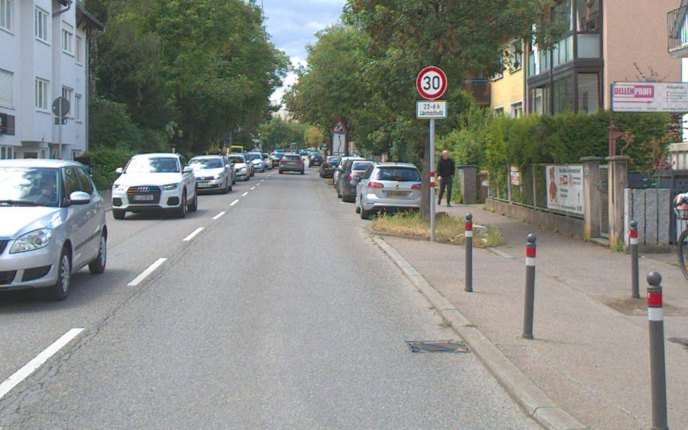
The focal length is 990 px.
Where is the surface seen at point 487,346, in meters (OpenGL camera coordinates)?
(1.17, -1.02, -8.14)

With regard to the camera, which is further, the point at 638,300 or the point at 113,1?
the point at 113,1

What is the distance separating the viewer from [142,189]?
80.6 feet

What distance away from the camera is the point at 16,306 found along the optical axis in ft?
34.1

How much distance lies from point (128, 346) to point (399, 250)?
8.70m

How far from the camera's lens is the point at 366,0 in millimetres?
20248

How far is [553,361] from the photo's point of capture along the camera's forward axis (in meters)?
7.71

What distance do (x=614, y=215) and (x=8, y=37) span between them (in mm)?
25149

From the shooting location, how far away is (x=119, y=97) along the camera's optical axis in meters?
53.1

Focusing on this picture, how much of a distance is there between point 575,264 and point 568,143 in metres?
5.99

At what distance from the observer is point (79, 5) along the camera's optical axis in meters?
44.3

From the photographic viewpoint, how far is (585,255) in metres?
16.4

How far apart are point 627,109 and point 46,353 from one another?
12059mm

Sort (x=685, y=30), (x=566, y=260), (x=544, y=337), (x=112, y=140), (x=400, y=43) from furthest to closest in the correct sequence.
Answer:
(x=112, y=140)
(x=685, y=30)
(x=400, y=43)
(x=566, y=260)
(x=544, y=337)

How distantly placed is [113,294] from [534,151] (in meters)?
13.0

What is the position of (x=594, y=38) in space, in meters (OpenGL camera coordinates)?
(8.35, 5.59, -32.96)

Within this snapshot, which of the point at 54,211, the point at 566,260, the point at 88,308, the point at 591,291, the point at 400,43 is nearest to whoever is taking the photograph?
the point at 88,308

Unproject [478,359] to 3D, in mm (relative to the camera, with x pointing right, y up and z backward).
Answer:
(1049, -1075, -7855)

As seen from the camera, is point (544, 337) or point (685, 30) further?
point (685, 30)

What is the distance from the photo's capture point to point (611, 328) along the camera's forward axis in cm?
934

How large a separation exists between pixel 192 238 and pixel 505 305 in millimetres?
8748

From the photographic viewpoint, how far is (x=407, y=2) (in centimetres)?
1908

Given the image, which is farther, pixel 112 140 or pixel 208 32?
pixel 208 32
